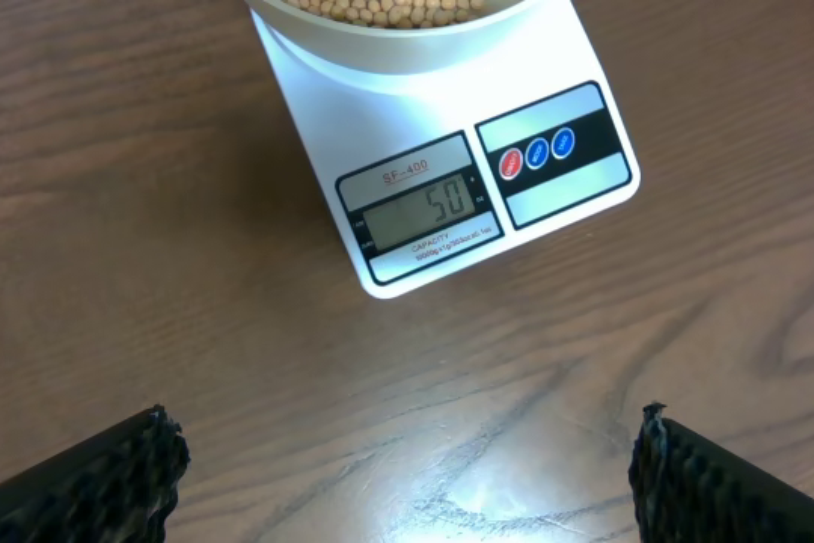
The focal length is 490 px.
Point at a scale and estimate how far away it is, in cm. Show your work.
Pixel: (471, 153)
Endpoints: (311, 160), (591, 47)
Span in the image = √((591 - 311)² + (160 - 47)²) = 302 px
Actual span ≈ 14.9 cm
Distance from the camera = focal length · actual span / span in the image = 490 · 14.9 / 302 = 24.2 cm
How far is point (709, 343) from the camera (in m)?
0.253
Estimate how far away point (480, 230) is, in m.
0.237
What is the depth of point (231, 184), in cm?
24.7
